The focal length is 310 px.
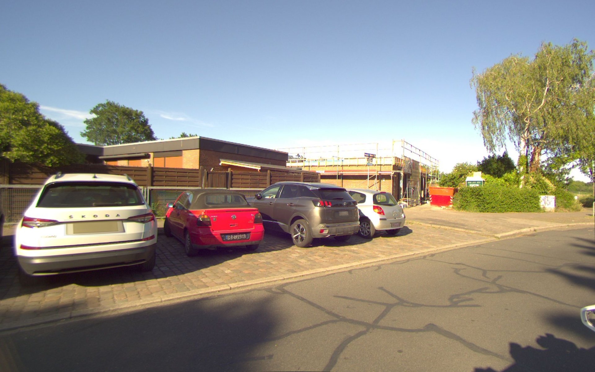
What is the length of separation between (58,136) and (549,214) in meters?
23.0

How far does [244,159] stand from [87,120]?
62380mm

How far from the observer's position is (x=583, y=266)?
6.17 meters

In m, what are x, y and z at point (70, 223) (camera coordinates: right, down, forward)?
(-3.22, 0.47, 4.28)

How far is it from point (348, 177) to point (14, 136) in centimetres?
1944

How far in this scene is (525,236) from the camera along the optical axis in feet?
34.1

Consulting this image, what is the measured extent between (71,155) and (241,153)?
8.53 metres

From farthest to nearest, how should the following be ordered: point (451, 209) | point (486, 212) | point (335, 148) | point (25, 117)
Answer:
point (335, 148)
point (451, 209)
point (486, 212)
point (25, 117)

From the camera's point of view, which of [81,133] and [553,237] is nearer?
[553,237]

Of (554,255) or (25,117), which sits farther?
(25,117)

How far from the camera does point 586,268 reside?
5.97 m

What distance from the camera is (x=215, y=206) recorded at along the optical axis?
630cm

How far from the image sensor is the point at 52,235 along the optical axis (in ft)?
13.2

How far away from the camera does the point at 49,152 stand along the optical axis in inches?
370

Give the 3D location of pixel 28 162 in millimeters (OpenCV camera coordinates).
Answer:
(-8110, -748, 9137)

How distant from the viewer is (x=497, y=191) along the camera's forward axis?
19616 mm

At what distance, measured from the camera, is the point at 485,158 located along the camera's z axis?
3370 centimetres

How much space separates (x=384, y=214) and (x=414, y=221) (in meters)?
4.69

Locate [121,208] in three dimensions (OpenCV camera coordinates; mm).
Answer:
(-2619, 283, 4486)

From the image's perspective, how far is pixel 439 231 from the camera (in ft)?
36.7

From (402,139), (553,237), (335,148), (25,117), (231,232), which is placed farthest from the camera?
(335,148)

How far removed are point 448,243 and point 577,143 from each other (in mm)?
21585
